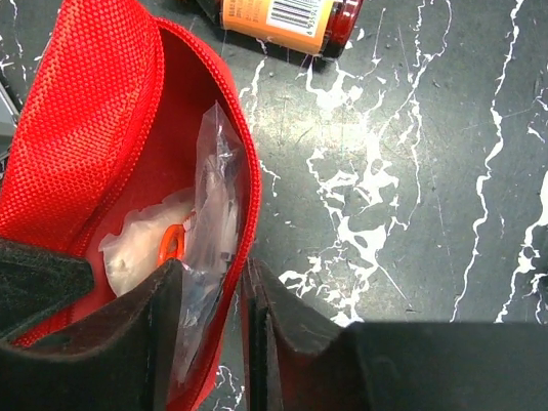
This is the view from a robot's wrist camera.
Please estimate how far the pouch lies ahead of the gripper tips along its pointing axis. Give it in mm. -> 11 millimetres.
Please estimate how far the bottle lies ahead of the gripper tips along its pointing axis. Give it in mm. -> 100 millimetres.
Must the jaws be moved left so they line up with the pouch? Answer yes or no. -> Yes.
